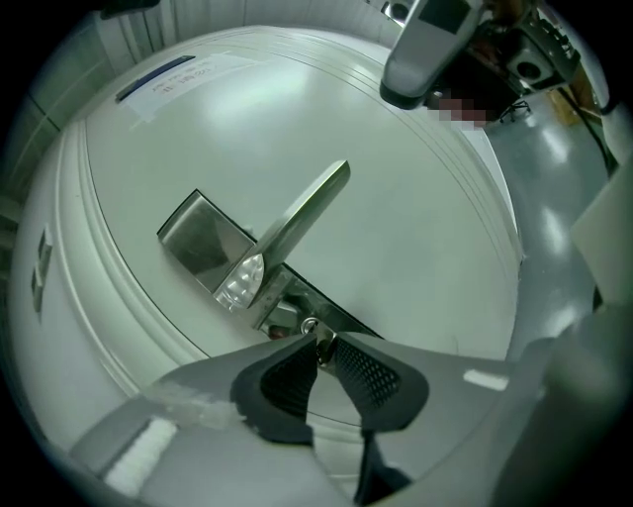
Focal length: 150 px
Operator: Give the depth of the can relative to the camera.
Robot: No can in view, so I can't say.
